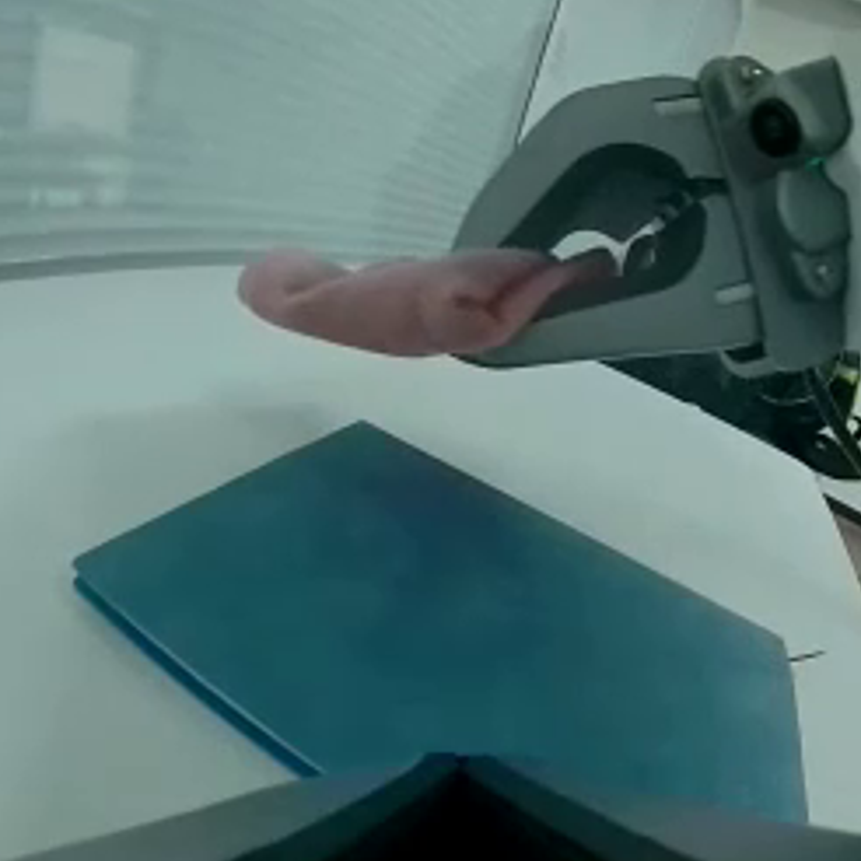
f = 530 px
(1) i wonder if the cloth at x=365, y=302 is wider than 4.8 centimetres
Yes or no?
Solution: no
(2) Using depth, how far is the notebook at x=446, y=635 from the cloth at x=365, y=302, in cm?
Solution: 10.0 centimetres
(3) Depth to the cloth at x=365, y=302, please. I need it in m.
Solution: 0.145 metres
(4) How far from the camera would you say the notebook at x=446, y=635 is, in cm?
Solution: 15.4 centimetres
